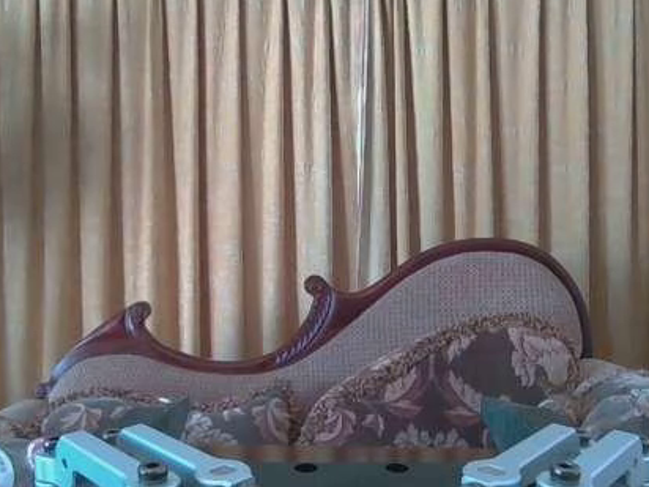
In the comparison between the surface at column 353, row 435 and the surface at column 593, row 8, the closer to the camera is the surface at column 353, row 435.
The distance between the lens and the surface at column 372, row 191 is 2.41 m.
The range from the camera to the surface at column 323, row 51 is 2.44 m.
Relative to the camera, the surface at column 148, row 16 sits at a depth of 2.50 m.
